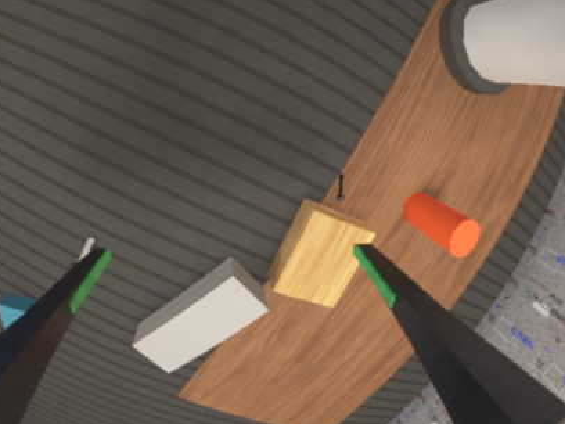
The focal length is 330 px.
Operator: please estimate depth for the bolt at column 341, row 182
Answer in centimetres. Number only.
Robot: 24.6
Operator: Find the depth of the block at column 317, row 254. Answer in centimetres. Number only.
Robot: 23.5
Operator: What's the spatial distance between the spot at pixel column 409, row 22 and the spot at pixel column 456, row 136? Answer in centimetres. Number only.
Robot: 10.4
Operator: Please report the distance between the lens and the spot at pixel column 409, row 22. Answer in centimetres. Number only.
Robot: 22.0
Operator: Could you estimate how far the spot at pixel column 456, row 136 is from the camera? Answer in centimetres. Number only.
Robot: 25.8
